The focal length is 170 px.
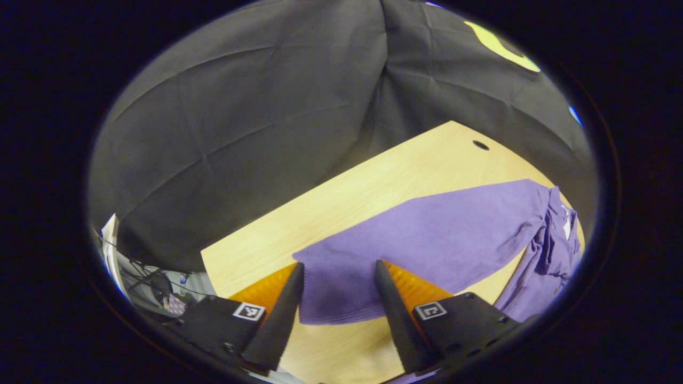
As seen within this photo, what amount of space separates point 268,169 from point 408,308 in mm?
763

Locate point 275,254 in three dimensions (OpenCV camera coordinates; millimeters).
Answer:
(-72, 73, 169)

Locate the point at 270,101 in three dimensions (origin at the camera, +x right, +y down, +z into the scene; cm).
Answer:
(-27.1, -41.5, 52.0)

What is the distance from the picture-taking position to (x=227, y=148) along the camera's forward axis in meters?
0.530

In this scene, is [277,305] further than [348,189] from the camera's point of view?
No

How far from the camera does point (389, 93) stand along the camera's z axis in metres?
0.765

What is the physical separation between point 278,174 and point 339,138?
37.6cm

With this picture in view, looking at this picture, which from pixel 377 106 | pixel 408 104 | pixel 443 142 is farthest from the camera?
pixel 377 106

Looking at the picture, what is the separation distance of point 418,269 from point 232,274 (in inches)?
8.11

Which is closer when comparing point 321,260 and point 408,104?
point 321,260

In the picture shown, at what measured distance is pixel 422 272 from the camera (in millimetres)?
149

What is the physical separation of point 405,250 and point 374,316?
88 millimetres

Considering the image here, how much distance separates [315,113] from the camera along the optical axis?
2.199 feet

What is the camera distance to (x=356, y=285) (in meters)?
0.143

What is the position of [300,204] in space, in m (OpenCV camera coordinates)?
(-0.055, 0.013, 0.224)

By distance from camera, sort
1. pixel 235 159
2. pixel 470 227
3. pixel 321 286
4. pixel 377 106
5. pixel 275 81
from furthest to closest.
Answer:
pixel 377 106, pixel 235 159, pixel 275 81, pixel 470 227, pixel 321 286

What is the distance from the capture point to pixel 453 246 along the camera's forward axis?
0.547 ft

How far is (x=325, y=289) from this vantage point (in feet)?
0.457

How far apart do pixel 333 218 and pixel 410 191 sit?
12.4 cm

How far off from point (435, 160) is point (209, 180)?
77.4 centimetres

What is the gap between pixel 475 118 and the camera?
0.461 meters

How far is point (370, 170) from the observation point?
27.8 centimetres

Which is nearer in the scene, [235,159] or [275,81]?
[275,81]
